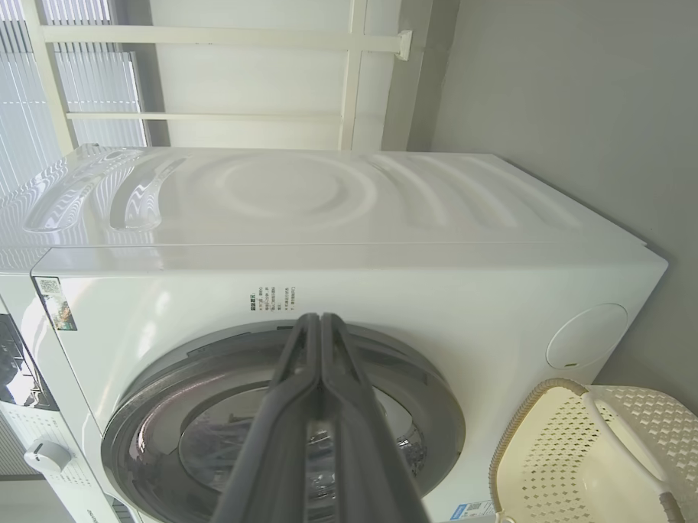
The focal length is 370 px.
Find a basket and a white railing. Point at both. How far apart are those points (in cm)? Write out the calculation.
Basket: at (614, 469), depth ≈ 53.1 cm
White railing: at (352, 40), depth ≈ 110.9 cm
Difference across the image ≈ 106.0 cm
Depth difference = 110.9 − 53.1 = 57.8 cm
Distance = √(difference across the image² + depth difference²) = √(106.0² + 57.8²) = 120.7 cm
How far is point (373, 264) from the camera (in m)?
0.40
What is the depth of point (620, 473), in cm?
51.9
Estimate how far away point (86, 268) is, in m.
0.37
